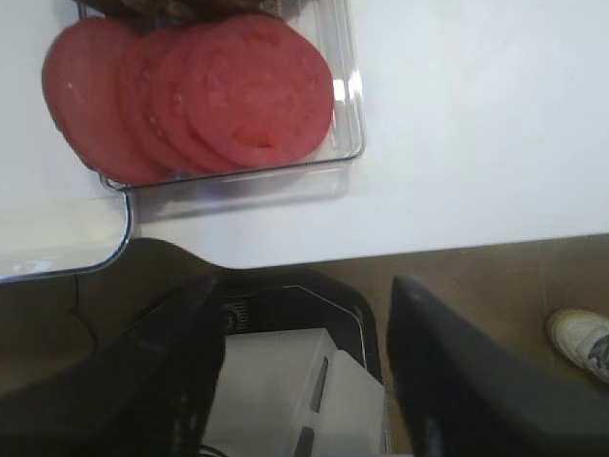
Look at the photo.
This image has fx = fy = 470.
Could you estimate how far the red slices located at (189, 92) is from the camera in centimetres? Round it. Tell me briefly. In camera coordinates, the red slices located at (189, 92) has a depth of 23 cm.
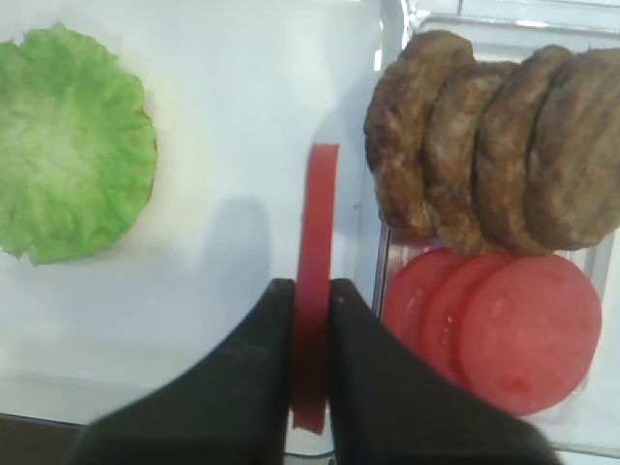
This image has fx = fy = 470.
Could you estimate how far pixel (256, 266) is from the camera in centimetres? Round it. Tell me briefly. In camera coordinates, pixel (256, 266) has a depth of 27 cm.
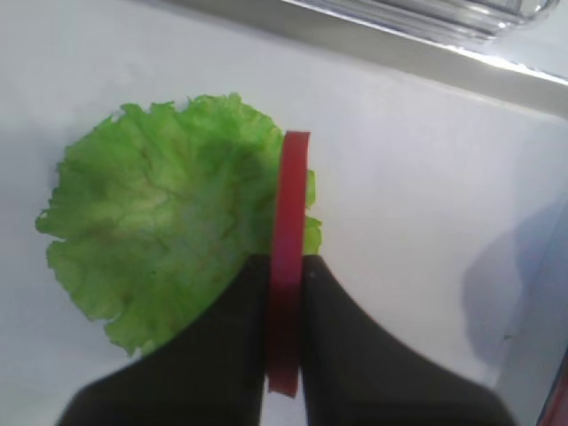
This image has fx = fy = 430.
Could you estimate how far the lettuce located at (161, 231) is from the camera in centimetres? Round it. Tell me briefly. In camera coordinates, the lettuce located at (161, 231) has a depth of 20 cm.
